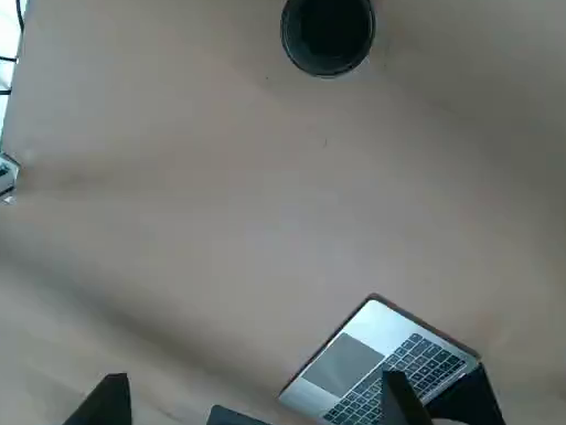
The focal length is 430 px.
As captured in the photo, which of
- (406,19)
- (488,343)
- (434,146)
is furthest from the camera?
(488,343)

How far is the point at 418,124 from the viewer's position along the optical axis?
0.52 metres

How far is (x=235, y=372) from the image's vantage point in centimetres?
79.0

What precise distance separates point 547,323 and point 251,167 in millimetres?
489

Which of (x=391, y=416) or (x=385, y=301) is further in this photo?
(x=385, y=301)

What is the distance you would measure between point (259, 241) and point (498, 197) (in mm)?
332

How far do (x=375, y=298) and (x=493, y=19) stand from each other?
1.309ft

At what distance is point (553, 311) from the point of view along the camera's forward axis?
60.6 centimetres

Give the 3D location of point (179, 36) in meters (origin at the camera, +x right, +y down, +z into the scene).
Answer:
(-0.128, -0.216, 0.531)

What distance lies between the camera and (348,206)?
59.2cm

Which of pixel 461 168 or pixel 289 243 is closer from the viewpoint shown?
pixel 461 168

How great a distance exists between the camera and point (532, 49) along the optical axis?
465 millimetres

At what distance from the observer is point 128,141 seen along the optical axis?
61.1 centimetres

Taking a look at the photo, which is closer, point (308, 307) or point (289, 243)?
point (289, 243)

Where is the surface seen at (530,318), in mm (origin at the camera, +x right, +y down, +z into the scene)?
(363, 156, 618)

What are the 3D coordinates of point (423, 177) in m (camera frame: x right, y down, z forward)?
(0.181, -0.045, 0.553)

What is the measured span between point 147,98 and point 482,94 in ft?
1.38

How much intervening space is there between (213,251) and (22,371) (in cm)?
59.7

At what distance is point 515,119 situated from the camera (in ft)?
1.64

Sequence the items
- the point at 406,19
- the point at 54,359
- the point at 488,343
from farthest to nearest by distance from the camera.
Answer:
the point at 54,359 → the point at 488,343 → the point at 406,19

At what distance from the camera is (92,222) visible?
691 millimetres

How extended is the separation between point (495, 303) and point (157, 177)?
0.53 m

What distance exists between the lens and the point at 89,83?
1.907 ft
